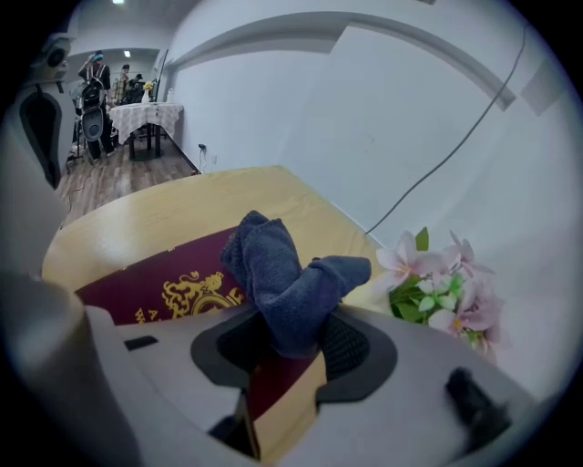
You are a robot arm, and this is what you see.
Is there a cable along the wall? Yes, a thin dark one
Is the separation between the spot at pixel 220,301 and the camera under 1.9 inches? no
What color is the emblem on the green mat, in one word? Gold, though the mat is maroon.
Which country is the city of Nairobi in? Nairobi is in Kenya.
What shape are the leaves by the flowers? Oval with pointed tips
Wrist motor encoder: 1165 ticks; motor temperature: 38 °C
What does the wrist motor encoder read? The wrist motor encoder reads 1165 ticks.
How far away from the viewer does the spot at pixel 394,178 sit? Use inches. 15 inches
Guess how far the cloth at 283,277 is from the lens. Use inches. 4 inches
